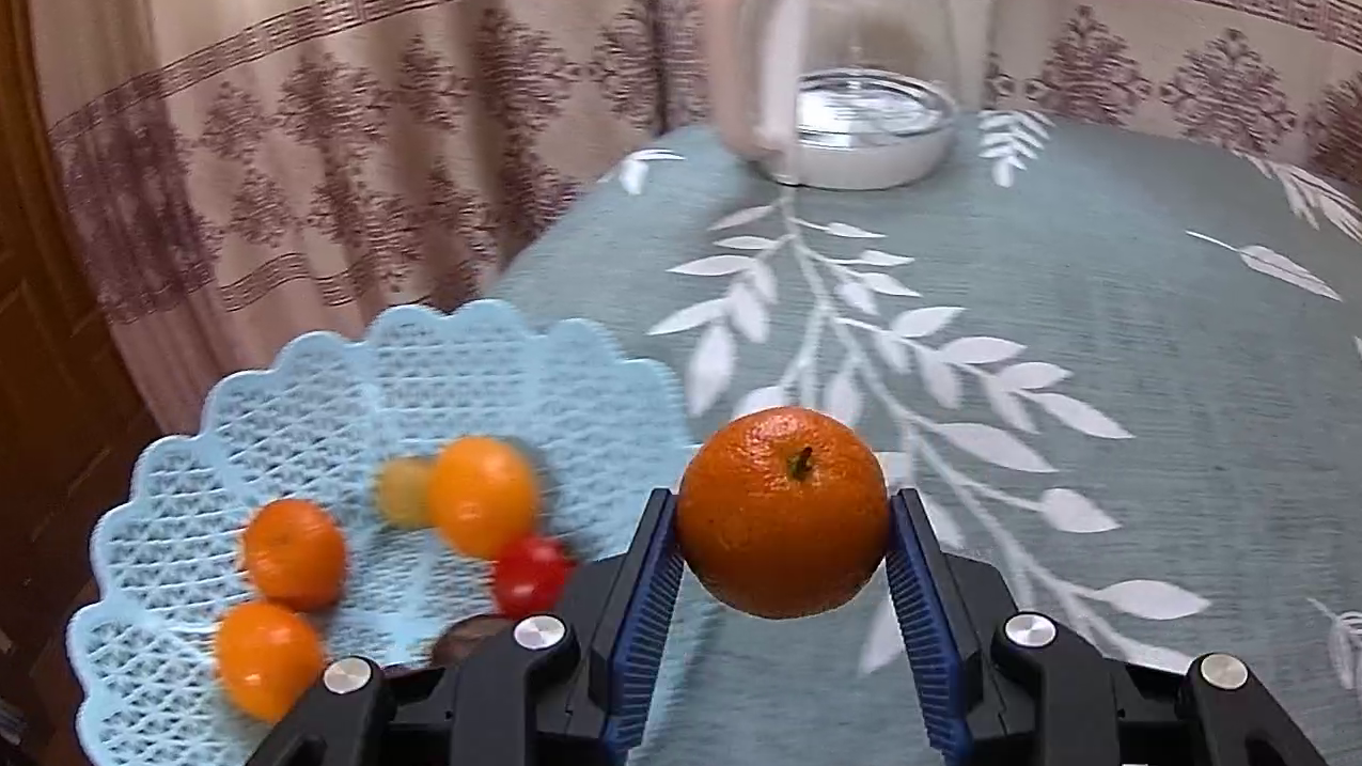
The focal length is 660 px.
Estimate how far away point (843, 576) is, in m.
0.109
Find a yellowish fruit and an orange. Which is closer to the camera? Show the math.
Yellowish fruit: at (403, 481), depth ≈ 20.1 cm
Orange: at (783, 500), depth ≈ 10.5 cm
Compare the depths: 10.5 < 20.1
Answer: orange
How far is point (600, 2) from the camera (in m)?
0.547
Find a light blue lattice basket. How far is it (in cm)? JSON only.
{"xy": [308, 427], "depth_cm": 21.0}
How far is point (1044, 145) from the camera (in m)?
0.466
